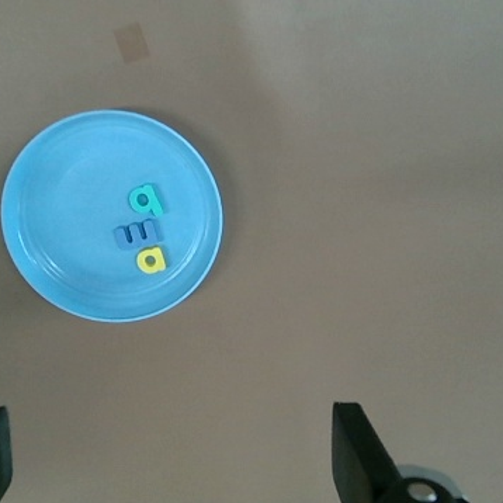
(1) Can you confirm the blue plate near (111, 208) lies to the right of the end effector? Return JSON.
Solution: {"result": false}
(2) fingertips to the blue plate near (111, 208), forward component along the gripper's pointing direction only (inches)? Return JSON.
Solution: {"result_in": 13.7}
